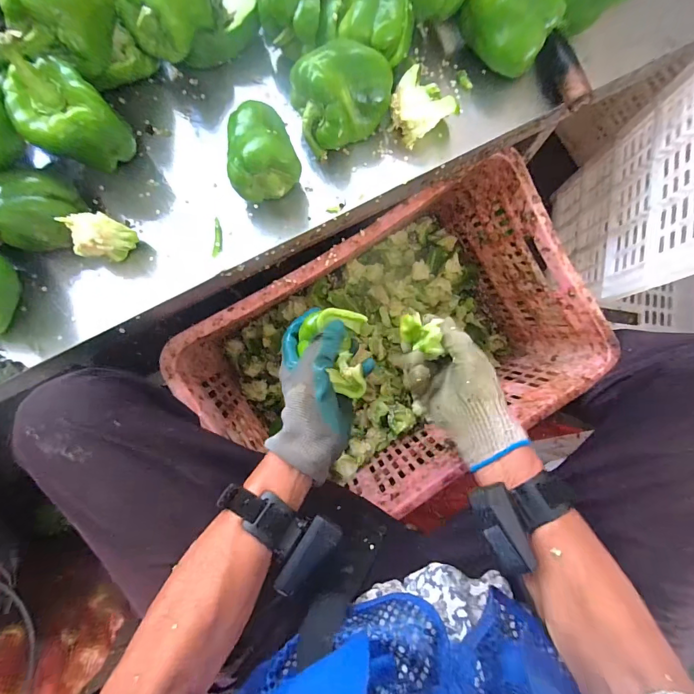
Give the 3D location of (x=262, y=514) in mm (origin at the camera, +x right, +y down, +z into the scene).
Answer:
(-72, 142, 326)

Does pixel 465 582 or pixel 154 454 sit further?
pixel 465 582

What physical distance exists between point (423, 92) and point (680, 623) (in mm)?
538

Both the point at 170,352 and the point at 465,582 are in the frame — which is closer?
the point at 465,582

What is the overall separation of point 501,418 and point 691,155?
1.398 ft

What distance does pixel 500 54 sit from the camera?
16.15 inches

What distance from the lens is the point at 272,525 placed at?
328 mm

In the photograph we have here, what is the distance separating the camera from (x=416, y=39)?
1.434 ft

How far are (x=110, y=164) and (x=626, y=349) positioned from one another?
65.7 centimetres

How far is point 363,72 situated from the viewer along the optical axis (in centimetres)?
37.4

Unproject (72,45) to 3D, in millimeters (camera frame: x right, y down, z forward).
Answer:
(-237, -260, 333)

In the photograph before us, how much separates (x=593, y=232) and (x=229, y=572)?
28.29 inches

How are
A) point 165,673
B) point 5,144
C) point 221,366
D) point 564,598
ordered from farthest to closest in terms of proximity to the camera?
point 221,366, point 5,144, point 564,598, point 165,673

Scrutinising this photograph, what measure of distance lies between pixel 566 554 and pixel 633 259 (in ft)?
1.44

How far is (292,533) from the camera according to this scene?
0.34 m

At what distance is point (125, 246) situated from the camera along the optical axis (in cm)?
38.6

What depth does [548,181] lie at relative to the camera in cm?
83.5

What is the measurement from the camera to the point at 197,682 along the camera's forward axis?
0.925 feet

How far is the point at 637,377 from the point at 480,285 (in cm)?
33.0

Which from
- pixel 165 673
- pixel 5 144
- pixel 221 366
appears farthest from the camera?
pixel 221 366

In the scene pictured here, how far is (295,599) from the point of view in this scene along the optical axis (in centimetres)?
36.6

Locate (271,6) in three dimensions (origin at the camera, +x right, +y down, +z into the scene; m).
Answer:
(-0.074, -0.333, 0.377)

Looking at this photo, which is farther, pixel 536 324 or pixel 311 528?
pixel 536 324
